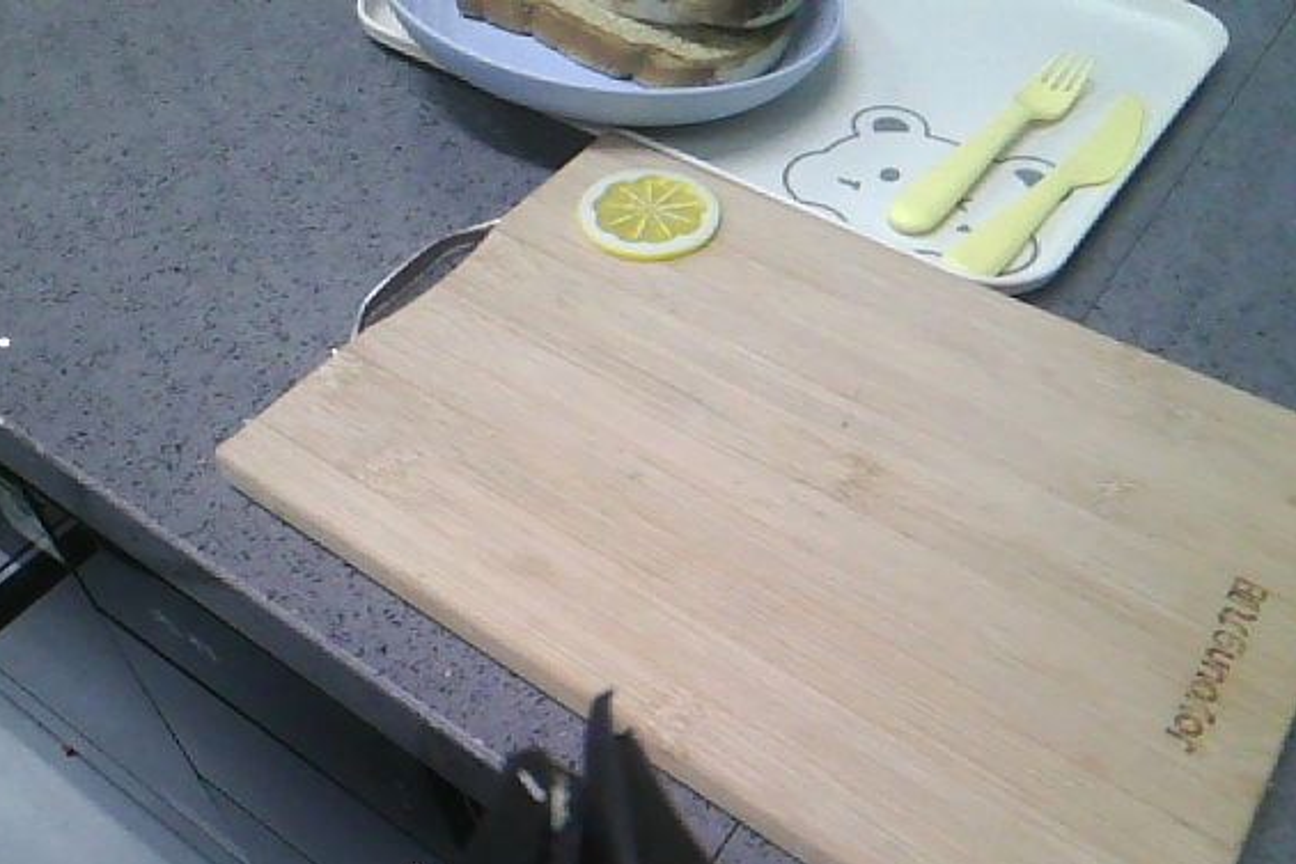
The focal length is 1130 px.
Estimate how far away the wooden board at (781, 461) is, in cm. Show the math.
Real span ≈ 32.1 cm
Opposite edges: (465, 256), (1267, 778)
Span in the image = √((1267 − 465)² + (778 − 256)²) = 957 px
Distance from the camera = focal length × real span / span in the image = 1130 × 32.1 / 957 = 37.9 cm
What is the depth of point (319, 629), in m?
0.366
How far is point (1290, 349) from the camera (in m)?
0.441
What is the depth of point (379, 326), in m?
0.427
